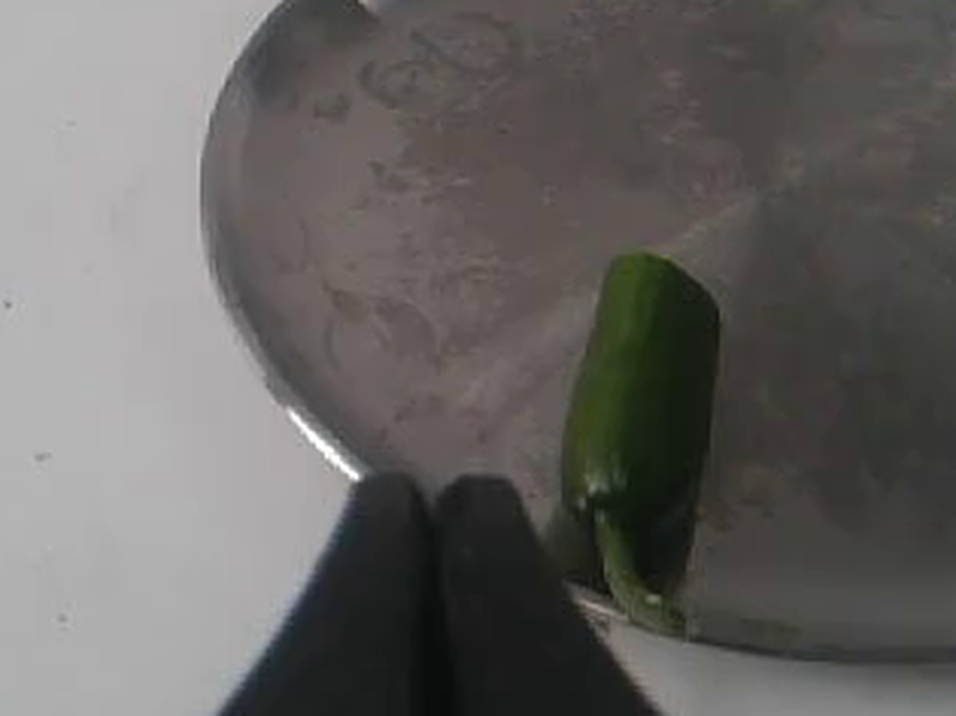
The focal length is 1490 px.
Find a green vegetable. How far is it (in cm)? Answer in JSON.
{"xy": [641, 398], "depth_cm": 26.9}
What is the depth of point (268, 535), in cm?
27.4
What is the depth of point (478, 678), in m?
0.086
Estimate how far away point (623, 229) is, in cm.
33.1
